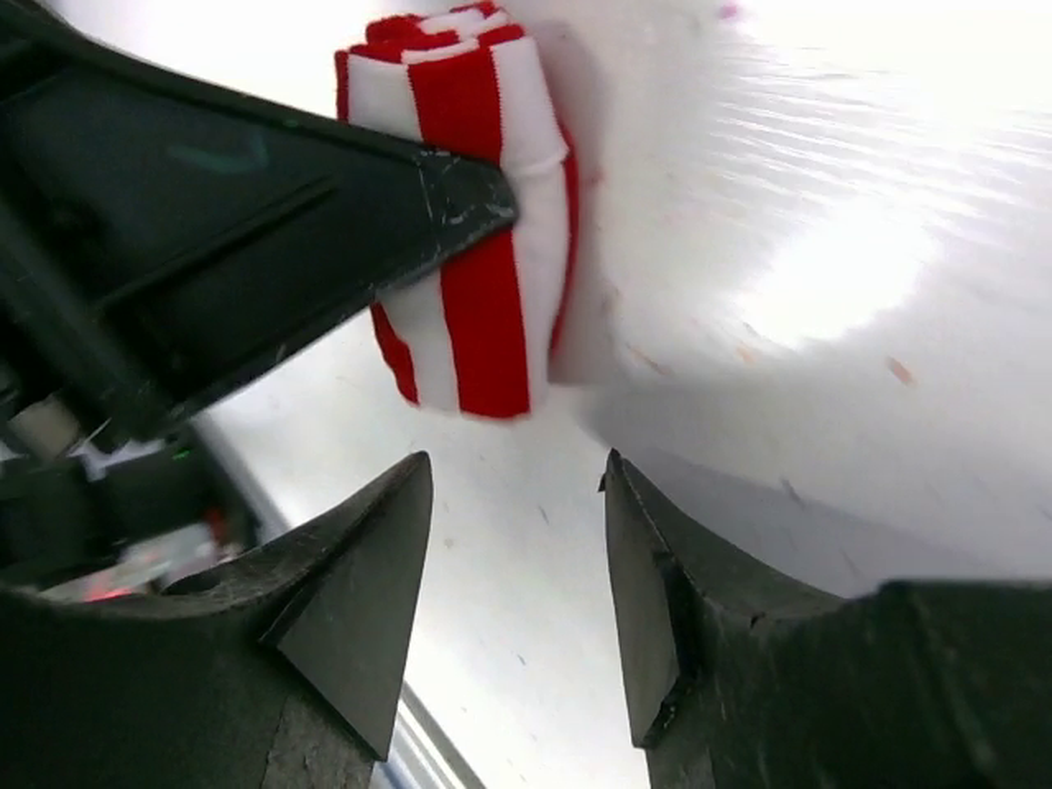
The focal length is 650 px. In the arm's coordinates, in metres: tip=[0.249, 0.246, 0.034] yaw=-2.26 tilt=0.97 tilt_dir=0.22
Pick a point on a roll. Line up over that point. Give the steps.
Roll: at (489, 321)
Going straight down, the gripper lands at: (600, 439)
Error right in the picture ≈ -0.007 m
Error up in the picture ≈ 0.034 m
Picture right, in the arm's axes = (cos(yaw), sin(yaw)) = (cos(-2.26), sin(-2.26)) = (-0.636, -0.772)
Picture up, in the arm's axes = (-sin(yaw), cos(yaw)) = (0.772, -0.636)
Move = error right × picture right + error up × picture up = -0.007 × (-0.636, -0.772) + 0.034 × (0.772, -0.636) = (0.031, -0.016) m
Goal = tip + move = (0.249, 0.246) + (0.031, -0.016) = (0.280, 0.230) m
Distance to move = √(0.031² + (-0.016)²) = 0.035 m
Lined up to begin with (within 0.02 m)? 0.035 ≥ 0.02, so no
